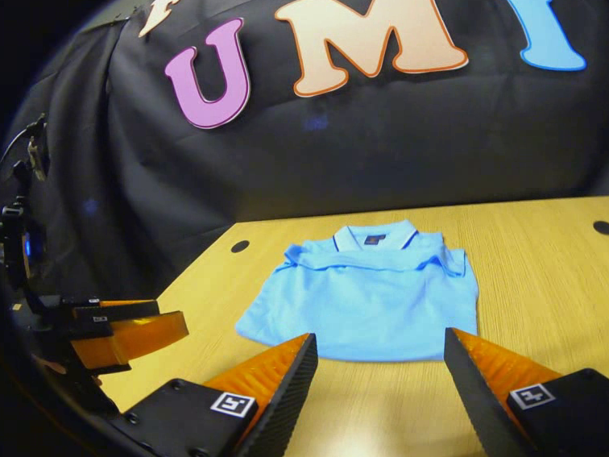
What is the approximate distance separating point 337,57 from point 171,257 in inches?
36.53

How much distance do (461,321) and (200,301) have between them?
17.88 inches

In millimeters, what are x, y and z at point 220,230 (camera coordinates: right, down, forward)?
(-272, 9, 796)

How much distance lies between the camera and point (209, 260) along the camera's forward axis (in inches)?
24.29

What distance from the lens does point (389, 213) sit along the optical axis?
0.564 meters

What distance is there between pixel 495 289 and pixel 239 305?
40.3cm

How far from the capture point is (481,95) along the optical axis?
35.4cm

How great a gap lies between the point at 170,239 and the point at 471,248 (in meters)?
0.936

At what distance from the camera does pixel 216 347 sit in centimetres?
34.6

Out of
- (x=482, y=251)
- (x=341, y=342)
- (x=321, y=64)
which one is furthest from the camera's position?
(x=321, y=64)

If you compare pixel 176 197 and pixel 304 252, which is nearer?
pixel 304 252

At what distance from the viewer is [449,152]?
1.480 ft

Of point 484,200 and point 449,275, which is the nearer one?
point 449,275

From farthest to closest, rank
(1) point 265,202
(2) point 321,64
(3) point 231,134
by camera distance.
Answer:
1. (1) point 265,202
2. (3) point 231,134
3. (2) point 321,64

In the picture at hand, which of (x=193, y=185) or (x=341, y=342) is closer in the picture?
(x=341, y=342)

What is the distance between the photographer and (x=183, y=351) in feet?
1.166

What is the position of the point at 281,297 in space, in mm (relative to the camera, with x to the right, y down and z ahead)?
(-42, 125, 409)

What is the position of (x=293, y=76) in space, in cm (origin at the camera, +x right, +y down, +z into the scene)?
(-5.0, -36.7, 47.4)

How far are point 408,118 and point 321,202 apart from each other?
31.4 centimetres

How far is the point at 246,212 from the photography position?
0.744m

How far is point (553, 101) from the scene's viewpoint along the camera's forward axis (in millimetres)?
275

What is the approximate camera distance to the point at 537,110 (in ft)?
1.011

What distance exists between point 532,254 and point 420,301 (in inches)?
8.34
